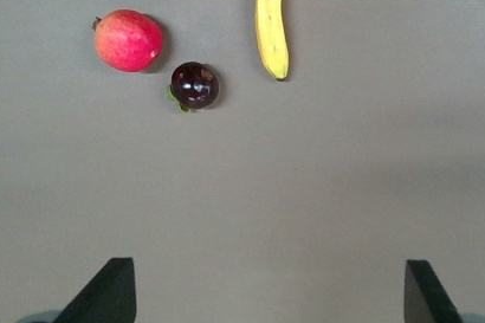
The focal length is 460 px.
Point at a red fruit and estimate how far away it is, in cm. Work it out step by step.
Position in the image: (127, 37)
Opposite edges: (95, 40), (162, 40)
Span in the image = 162 − 95 = 67 px
True span ≈ 7.9 cm
Distance from the camera = focal length × true span / span in the image = 460 × 7.9 / 67 = 54.2 cm
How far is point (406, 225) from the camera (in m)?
0.638
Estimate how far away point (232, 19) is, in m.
0.609
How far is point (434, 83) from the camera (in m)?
0.616
